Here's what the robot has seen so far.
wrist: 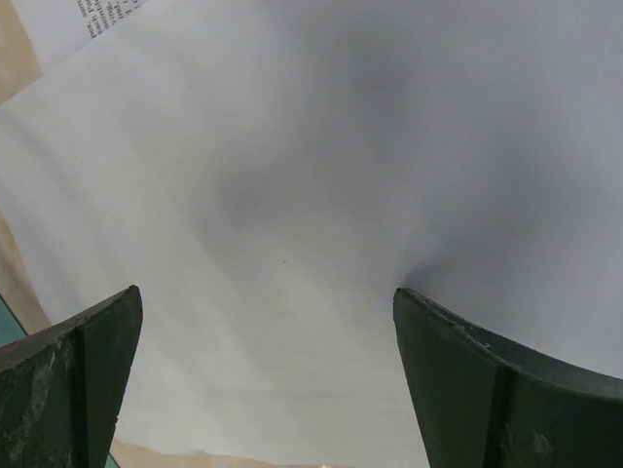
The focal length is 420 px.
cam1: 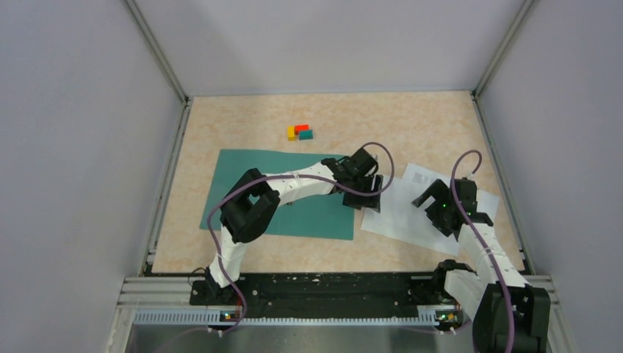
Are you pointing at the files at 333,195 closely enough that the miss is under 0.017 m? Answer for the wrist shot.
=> Nope
